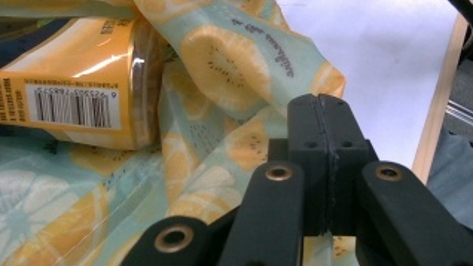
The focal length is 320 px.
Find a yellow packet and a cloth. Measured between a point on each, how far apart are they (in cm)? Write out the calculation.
Yellow packet: at (66, 75), depth ≈ 12.4 cm
Cloth: at (67, 199), depth ≈ 13.6 cm
Difference in the image plane ≈ 5.3 cm
Depth difference = 13.6 − 12.4 = 1.2 cm
Distance = √(difference in the image plane² + depth difference²) = √(5.3² + 1.2²) = 5.4 cm
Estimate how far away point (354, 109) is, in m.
0.225
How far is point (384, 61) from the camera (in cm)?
27.1
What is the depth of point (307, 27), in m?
0.277
